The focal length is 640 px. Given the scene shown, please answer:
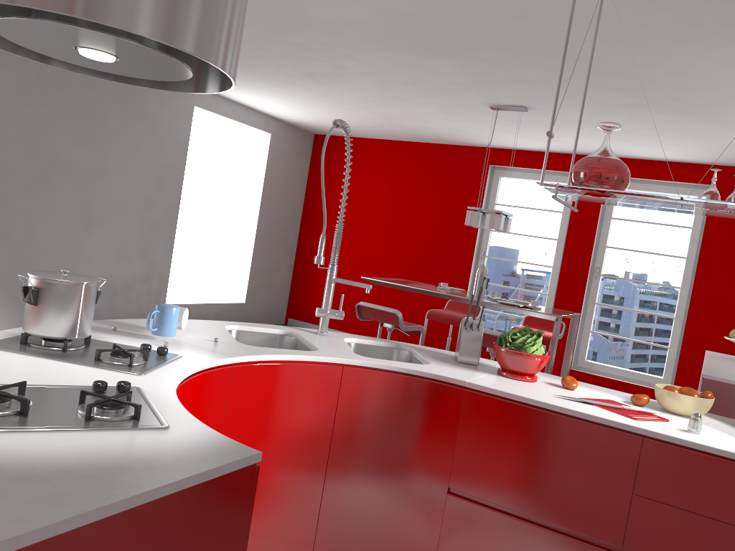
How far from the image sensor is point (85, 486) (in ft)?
3.24

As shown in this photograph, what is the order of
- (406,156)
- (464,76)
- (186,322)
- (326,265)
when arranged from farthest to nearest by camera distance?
1. (326,265)
2. (406,156)
3. (464,76)
4. (186,322)

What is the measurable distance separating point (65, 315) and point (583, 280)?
235 inches

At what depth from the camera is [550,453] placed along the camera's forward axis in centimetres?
215

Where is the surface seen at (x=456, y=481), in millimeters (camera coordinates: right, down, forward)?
(321, 745, 2305)

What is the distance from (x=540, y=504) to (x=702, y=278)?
16.4 ft

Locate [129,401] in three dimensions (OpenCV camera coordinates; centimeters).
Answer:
(-52, 28, 139)

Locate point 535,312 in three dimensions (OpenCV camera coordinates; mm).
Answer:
(1255, 276, 4747)

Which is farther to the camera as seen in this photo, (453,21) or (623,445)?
(453,21)

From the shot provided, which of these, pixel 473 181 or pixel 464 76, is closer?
pixel 464 76

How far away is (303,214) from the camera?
8.58m

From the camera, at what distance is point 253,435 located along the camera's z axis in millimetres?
2194

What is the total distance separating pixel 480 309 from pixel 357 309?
1959 mm

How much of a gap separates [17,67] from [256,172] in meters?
3.20

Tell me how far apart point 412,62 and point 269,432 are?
3093 millimetres

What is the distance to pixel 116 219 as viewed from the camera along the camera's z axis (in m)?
6.02

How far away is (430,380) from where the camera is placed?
7.71ft

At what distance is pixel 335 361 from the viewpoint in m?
2.33

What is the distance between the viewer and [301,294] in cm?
857

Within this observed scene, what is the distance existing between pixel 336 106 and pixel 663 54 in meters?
3.55

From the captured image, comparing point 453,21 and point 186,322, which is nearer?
point 186,322

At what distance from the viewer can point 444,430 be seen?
2.33 meters

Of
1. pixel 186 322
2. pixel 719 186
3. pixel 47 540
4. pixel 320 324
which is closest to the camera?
pixel 47 540
